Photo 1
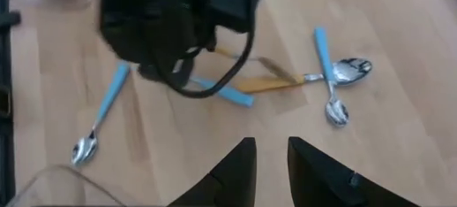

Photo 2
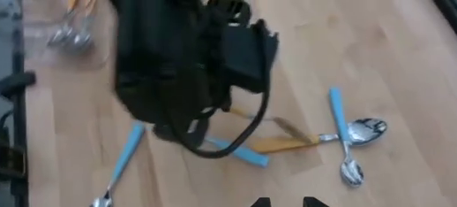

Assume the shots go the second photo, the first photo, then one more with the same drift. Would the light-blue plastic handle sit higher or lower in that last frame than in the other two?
higher

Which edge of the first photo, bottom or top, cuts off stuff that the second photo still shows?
top

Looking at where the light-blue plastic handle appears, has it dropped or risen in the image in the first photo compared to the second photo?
risen

